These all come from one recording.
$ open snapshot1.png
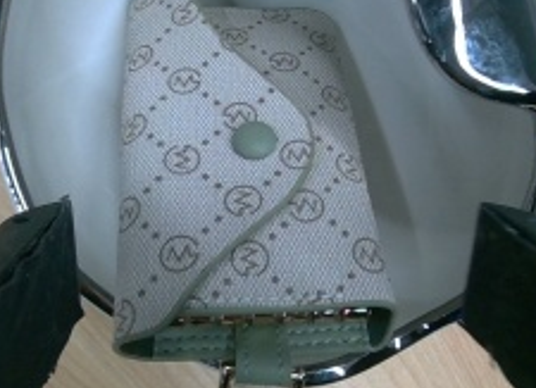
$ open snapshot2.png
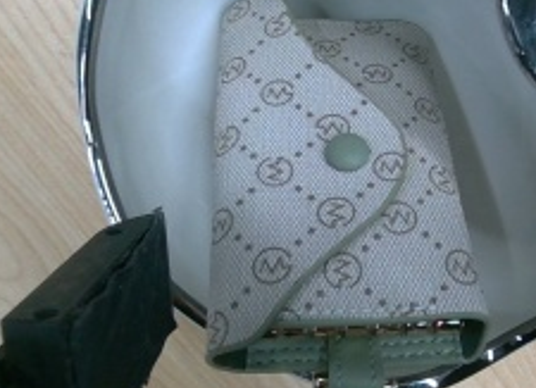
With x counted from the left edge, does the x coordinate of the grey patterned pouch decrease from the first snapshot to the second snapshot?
No

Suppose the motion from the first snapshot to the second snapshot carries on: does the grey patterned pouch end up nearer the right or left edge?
Right

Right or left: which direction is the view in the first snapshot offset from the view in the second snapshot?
Right

